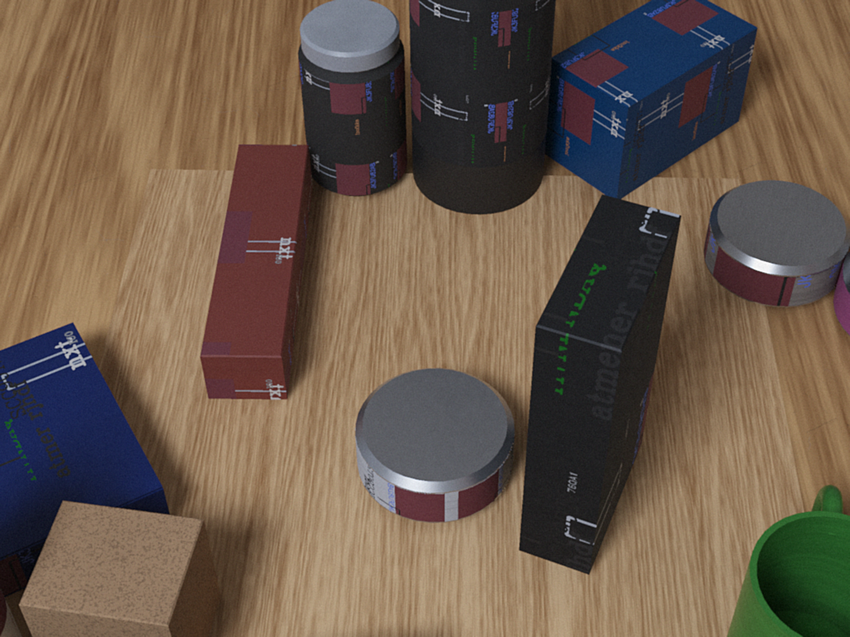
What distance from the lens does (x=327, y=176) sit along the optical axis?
2.892 ft

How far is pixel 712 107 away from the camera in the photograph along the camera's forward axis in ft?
2.971

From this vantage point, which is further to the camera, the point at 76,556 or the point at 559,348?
the point at 76,556

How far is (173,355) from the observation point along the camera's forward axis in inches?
31.49

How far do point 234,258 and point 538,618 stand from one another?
0.920 ft

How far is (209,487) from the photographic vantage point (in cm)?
73.4

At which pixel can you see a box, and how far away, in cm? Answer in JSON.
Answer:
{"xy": [647, 92], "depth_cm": 84.0}

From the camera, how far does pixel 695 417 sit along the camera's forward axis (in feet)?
2.508

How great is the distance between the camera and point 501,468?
0.707m

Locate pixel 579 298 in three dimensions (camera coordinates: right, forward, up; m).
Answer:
(0.067, 0.589, 0.009)

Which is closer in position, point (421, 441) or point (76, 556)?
point (76, 556)

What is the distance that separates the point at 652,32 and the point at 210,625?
0.474 metres

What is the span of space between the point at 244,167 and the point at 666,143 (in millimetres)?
276

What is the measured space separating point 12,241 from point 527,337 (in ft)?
1.110

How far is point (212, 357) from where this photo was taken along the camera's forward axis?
2.460ft

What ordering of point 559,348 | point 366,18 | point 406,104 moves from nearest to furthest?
1. point 559,348
2. point 366,18
3. point 406,104

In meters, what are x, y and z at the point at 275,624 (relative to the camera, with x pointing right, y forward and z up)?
(-0.075, 0.676, -0.153)

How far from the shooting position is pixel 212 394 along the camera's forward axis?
0.773 metres
